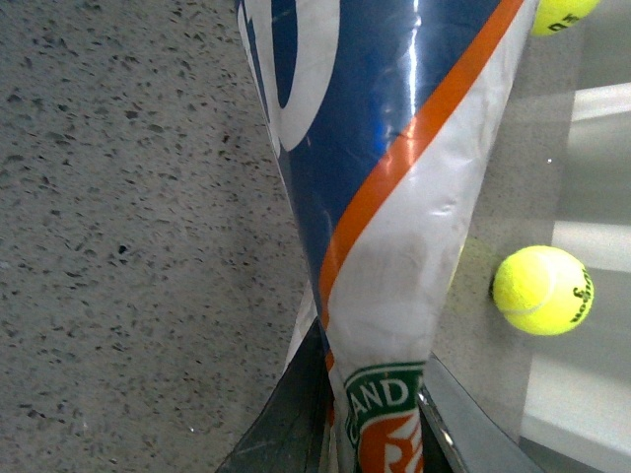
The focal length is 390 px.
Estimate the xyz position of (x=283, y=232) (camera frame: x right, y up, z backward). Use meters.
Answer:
(-0.014, 0.004, -0.166)

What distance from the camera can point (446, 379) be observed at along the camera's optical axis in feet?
0.246

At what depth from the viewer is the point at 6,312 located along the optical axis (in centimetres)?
10.6

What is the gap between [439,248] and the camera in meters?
0.063

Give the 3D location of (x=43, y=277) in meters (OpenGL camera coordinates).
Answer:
(-0.078, -0.010, -0.111)

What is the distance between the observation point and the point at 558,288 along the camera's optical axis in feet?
0.883

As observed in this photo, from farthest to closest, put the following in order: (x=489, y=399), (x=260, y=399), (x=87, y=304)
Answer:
(x=489, y=399), (x=260, y=399), (x=87, y=304)

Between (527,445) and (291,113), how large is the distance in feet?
1.606

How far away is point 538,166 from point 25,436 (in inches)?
15.73

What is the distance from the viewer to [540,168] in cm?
36.3

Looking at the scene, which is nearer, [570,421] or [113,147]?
[113,147]

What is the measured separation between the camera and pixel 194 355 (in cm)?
14.5

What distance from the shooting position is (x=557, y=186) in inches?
15.68

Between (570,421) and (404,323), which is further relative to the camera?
(570,421)

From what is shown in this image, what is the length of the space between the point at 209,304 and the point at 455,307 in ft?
0.631

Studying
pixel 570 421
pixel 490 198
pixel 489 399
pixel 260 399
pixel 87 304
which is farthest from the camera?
pixel 570 421

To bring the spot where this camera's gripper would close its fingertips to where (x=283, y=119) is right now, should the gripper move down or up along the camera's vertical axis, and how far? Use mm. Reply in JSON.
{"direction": "up", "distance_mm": 44}

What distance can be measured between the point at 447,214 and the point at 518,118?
0.307 metres

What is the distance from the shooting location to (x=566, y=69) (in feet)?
1.244

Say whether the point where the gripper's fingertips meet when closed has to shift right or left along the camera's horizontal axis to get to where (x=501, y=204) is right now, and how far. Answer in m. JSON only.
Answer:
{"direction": "right", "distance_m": 0.140}

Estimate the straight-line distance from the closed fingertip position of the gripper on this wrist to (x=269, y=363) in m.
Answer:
0.079

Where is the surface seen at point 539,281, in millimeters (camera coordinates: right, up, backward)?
(157, -28, -274)

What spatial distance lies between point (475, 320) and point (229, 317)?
219 mm

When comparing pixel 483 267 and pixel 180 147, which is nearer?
pixel 180 147

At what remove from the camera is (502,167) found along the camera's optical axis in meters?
0.306

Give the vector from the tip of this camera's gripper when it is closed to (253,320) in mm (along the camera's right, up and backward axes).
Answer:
(-33, -10, -60)

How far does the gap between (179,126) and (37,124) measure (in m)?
0.040
